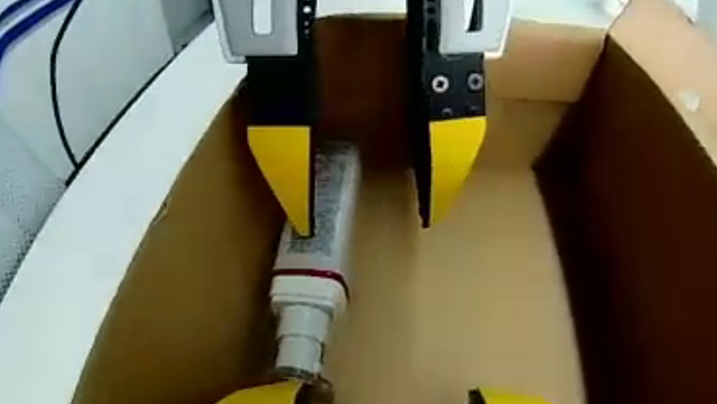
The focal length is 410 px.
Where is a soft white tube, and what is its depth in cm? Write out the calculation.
Position in the image: (310, 267)
Endpoints: (278, 257), (347, 264)
Size in pixels = sqrt((347 - 278)^2 + (264 - 257)^2) = 69 px
Physical size ≈ 2.7 cm
Depth = focal length * physical size / size in pixels = 410 * 2.7 / 69 = 16.0 cm
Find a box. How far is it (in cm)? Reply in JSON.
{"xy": [640, 263], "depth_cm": 13.4}
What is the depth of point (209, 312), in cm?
11.1
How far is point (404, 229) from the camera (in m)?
0.198
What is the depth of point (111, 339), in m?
0.067
